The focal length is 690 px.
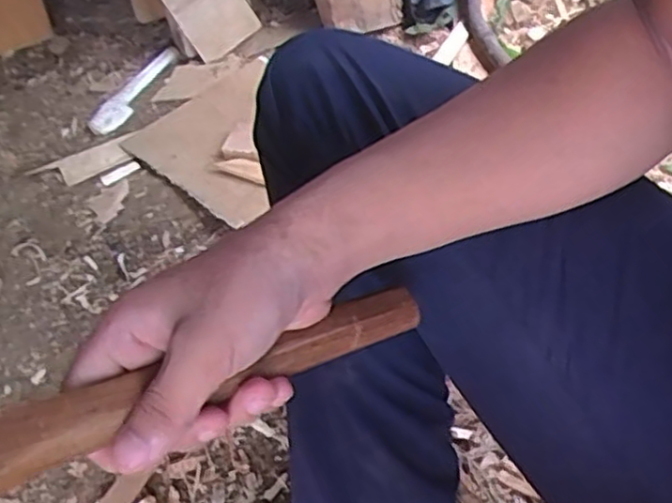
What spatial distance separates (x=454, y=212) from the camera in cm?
32.2

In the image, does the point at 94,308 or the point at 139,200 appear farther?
the point at 139,200

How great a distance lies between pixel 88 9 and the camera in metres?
1.144

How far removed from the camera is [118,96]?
99.5 cm

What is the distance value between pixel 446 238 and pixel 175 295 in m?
0.132

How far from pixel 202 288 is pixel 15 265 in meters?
0.621

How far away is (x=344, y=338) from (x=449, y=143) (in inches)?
4.07

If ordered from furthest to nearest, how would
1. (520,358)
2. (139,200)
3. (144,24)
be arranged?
1. (144,24)
2. (139,200)
3. (520,358)

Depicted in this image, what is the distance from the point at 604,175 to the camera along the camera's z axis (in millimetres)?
337

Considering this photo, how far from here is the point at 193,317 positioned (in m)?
0.274

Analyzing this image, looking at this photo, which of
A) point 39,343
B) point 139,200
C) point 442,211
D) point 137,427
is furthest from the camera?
point 139,200

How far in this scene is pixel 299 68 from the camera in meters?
0.428

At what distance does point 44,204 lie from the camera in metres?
0.862

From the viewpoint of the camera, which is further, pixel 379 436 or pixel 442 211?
pixel 379 436

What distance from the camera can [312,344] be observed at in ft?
1.061

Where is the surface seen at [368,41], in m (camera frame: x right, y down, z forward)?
(0.021, -0.134, 0.445)

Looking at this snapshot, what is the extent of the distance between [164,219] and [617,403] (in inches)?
24.75

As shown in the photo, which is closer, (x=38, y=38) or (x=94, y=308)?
(x=94, y=308)

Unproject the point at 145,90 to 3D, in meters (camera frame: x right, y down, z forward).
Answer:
(-0.278, -0.236, 1.012)

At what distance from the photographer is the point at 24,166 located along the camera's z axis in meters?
0.902

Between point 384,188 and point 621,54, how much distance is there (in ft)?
0.422

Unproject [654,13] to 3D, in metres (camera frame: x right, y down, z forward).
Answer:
(0.147, -0.110, 0.322)

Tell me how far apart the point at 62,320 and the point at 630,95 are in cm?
63.9
